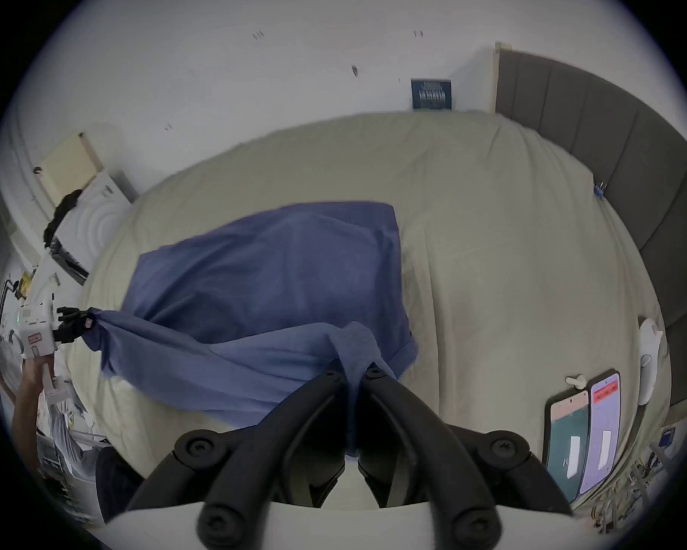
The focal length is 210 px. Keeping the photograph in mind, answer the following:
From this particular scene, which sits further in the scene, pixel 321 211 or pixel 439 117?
pixel 439 117

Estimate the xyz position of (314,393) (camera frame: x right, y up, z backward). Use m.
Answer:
(-0.012, -0.047, -0.077)

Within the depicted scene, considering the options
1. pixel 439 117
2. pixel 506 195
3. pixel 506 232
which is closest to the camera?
pixel 506 232

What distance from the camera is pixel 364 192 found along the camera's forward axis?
0.346m

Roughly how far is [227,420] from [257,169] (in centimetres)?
57.3

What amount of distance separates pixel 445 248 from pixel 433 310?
0.089 meters

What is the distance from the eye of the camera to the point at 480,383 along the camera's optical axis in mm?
167

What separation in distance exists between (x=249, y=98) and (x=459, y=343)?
1.104m

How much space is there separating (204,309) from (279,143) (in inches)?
23.94

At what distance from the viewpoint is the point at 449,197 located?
0.988 ft

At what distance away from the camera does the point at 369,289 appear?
232 millimetres

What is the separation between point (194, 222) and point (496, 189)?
64.8 centimetres

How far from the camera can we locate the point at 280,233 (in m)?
0.293

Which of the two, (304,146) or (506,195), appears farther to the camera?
(304,146)

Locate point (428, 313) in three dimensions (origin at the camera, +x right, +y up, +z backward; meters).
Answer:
(0.092, -0.042, -0.218)

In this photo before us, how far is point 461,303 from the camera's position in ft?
0.705

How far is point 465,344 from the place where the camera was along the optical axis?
0.191 metres

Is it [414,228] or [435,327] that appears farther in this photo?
[414,228]

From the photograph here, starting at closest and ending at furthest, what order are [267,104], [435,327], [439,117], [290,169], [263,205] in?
[435,327]
[263,205]
[290,169]
[439,117]
[267,104]

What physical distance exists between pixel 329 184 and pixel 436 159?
0.740ft

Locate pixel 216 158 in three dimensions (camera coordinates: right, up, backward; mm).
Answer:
(-554, 498, -734)

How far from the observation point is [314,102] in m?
0.708

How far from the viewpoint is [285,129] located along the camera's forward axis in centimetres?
75.0
